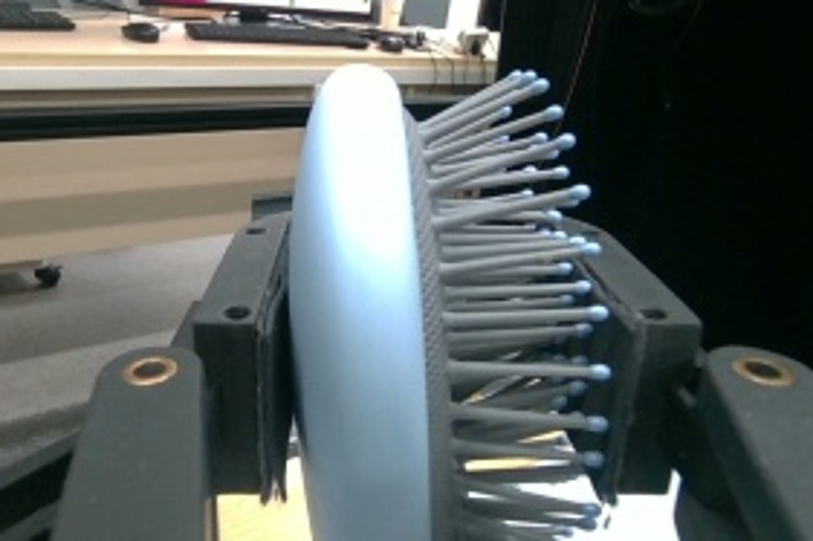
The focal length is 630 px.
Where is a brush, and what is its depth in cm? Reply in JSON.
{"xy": [418, 493], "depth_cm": 7.3}
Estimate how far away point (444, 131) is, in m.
0.119
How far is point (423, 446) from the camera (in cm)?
7.3
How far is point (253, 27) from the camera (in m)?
1.547
